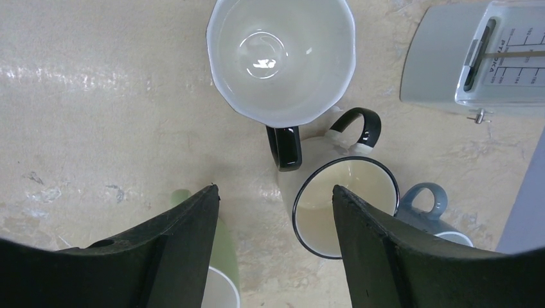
Using a camera-centered coordinate system with x right, y down, z forward, where is the black handle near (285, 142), in mm?
=> (5, -10, 177)
